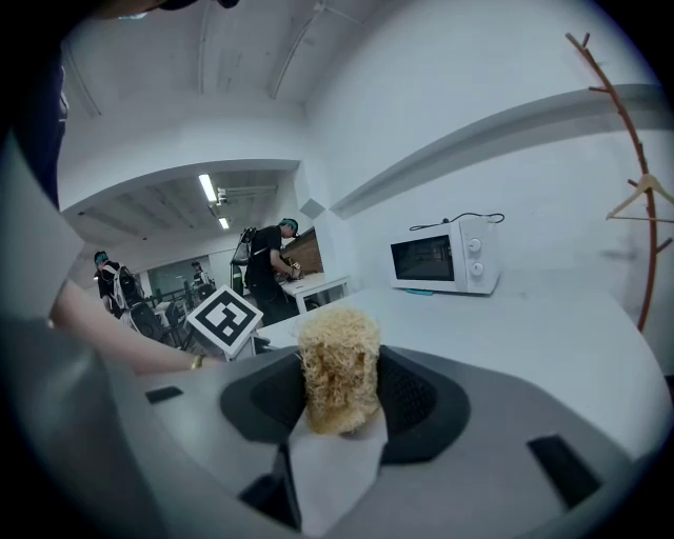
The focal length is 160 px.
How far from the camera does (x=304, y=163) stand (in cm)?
157.1

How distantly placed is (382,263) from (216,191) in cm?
356.2

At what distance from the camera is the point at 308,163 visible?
1.591 meters

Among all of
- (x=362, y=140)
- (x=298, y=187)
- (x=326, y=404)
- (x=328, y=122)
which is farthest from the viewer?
(x=298, y=187)

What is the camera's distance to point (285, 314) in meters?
1.619

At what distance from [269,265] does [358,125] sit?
5.075 ft

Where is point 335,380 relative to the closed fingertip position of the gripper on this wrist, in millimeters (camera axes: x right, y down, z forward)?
(3, 18, -18)

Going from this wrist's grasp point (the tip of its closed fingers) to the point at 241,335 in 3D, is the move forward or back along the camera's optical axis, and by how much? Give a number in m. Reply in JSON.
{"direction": "forward", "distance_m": 0.045}

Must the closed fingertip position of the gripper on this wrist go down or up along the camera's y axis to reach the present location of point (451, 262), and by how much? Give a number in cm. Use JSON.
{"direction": "up", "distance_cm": 7.0}

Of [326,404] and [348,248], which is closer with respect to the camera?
[326,404]

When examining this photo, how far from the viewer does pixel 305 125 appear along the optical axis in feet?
5.329

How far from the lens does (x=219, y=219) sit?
3.951 metres

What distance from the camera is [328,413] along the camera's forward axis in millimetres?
84

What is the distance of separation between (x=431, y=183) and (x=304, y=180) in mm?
1295

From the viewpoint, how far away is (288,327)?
0.558m

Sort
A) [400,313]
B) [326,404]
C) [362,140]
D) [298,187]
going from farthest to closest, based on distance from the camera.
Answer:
[298,187]
[362,140]
[400,313]
[326,404]

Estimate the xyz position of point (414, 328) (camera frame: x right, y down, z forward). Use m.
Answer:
(0.189, 0.159, 0.377)

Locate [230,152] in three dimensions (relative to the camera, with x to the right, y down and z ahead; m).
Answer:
(-1.109, -1.153, 1.188)

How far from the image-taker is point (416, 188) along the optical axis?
0.987 m

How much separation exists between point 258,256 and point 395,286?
53.94 inches

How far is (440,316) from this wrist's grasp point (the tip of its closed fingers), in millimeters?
417

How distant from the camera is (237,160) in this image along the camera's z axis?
125.4cm

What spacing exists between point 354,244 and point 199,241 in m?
5.094

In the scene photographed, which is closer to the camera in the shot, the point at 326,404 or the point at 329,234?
the point at 326,404

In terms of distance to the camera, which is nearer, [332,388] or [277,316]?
[332,388]

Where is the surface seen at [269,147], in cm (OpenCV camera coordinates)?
(-78.4, -129.9, 140.1)

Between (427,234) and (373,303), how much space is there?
1.114ft
